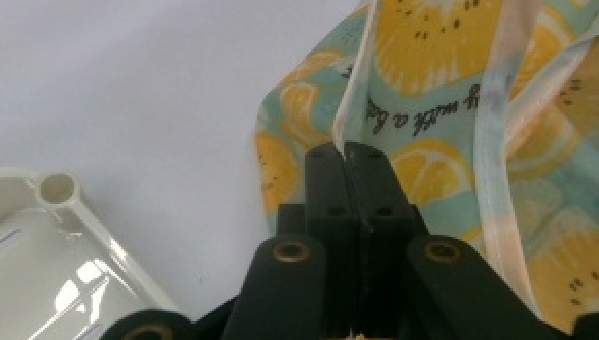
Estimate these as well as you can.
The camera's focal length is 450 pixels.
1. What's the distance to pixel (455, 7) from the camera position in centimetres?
11.4 centimetres.
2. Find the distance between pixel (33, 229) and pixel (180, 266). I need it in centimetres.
6.6 centimetres.
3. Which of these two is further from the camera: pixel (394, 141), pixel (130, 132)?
Pixel (130, 132).
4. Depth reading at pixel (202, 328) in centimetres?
6.2 centimetres.
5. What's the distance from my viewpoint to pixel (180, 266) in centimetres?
21.4 centimetres.
